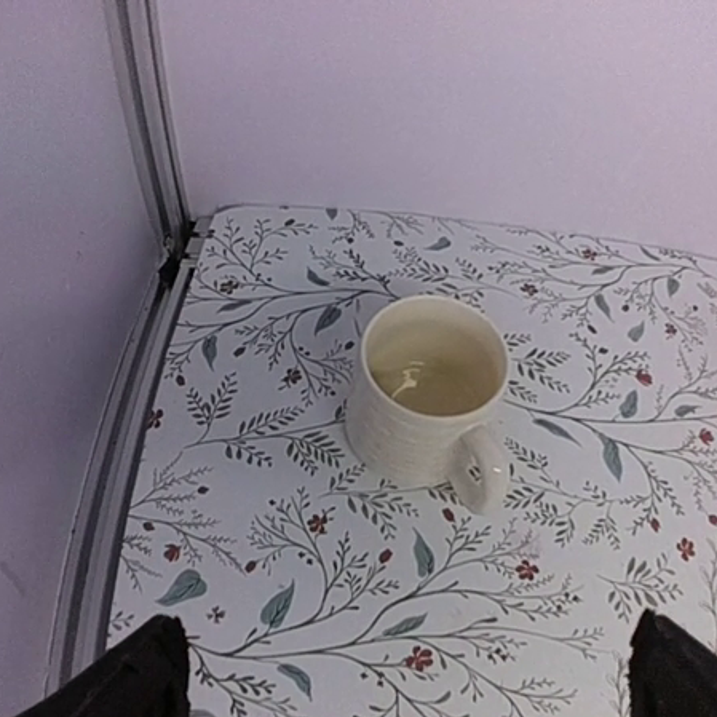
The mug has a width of 82 millimeters.
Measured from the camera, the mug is 377 millimeters away.
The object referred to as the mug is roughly 120 millimeters long.
